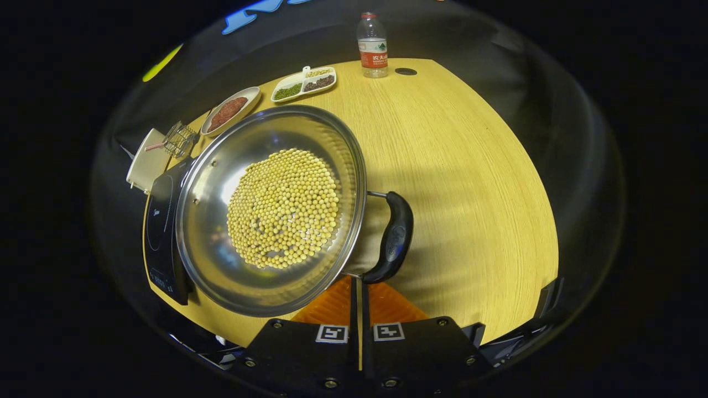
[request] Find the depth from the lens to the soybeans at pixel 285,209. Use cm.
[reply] ~20.1cm
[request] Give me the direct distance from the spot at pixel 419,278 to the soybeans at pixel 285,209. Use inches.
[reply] ~7.0in
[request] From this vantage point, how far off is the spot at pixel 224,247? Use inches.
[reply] ~7.4in
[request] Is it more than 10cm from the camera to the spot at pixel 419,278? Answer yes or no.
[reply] Yes
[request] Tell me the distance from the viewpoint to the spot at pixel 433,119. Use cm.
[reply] ~24.4cm
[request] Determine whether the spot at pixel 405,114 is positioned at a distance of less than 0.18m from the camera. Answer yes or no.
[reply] No
